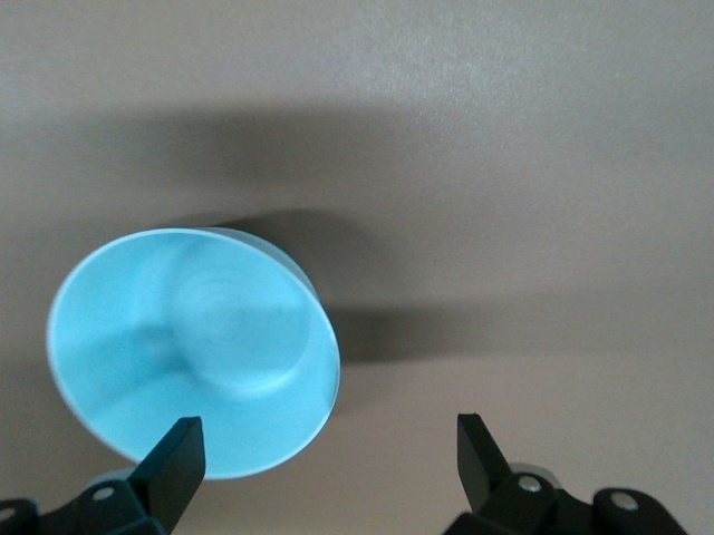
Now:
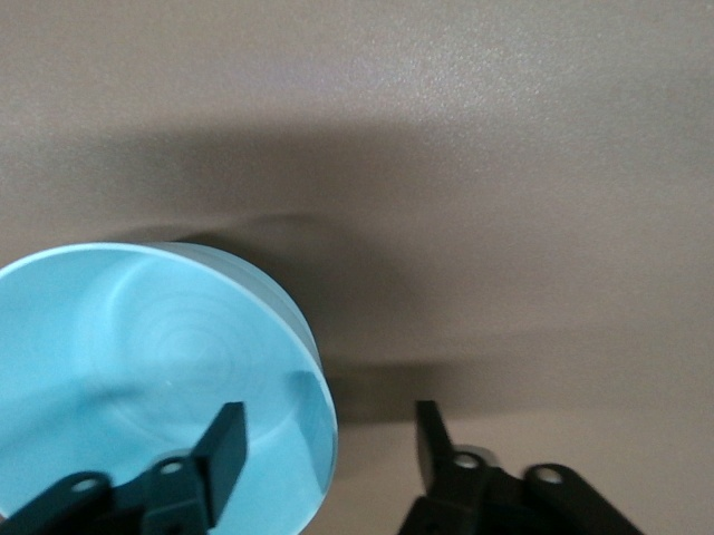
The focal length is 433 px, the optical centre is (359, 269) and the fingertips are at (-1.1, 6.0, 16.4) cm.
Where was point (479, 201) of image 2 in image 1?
[466, 178]
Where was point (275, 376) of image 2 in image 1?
[290, 333]
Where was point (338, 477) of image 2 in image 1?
[339, 410]
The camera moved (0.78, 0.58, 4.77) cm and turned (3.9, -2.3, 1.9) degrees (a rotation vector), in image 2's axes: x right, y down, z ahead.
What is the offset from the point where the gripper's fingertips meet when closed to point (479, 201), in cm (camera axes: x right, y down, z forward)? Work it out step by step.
Match in image 1: (466, 178)
Lens distortion: small
Corrected for the turn = (466, 178) rotated by (-3.9, 2.3, -1.9) degrees = (481, 204)
Shift in y = 204 − 201 = 3 px, too small to triangulate
Depth ≈ 15.5 cm
Right of the camera = (x − centre x) × depth ÷ focal length = (479 − 359) × 15.5 ÷ 433 = 4.3 cm
Down from the camera = (y − centre y) × depth ÷ focal length = (201 − 269) × 15.5 ÷ 433 = -2.4 cm
Offset = (right, down, depth) − fingertips = (4.3, -2.4, 15.5) − (-1.1, 6.0, 16.4) = (5.4, -8.4, -0.9) cm
Between the fingers? no
